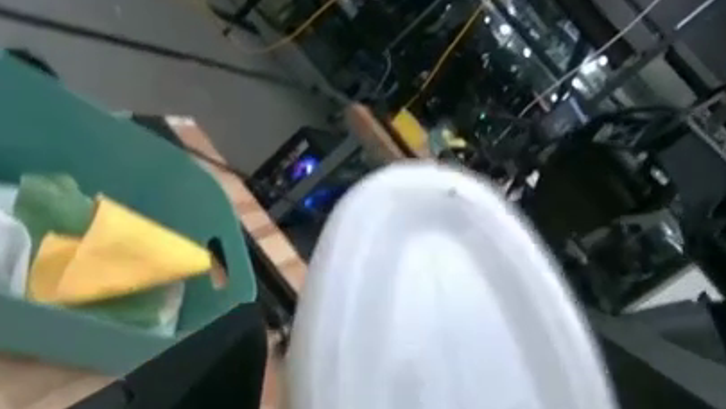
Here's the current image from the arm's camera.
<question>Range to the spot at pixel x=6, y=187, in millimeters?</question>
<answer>437 mm</answer>
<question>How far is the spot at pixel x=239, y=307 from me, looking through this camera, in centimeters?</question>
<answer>10.2 cm</answer>
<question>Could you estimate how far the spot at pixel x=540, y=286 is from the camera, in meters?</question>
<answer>0.084 m</answer>
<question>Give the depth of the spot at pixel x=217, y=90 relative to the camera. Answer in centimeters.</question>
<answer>349.8 cm</answer>
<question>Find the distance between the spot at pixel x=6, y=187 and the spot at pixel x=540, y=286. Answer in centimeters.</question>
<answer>46.0 cm</answer>
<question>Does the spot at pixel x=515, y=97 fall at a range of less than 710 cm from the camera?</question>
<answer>Yep</answer>
